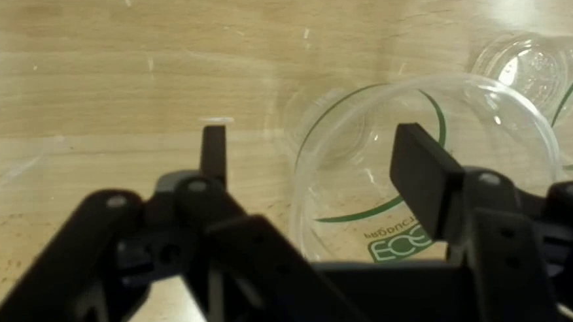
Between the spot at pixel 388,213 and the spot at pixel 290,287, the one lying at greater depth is the spot at pixel 388,213.
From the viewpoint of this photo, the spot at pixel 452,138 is 10.5in away.
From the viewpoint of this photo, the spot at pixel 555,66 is 10.4in away.
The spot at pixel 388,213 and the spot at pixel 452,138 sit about 2.1in from each other.
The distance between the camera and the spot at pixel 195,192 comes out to 4.5in.
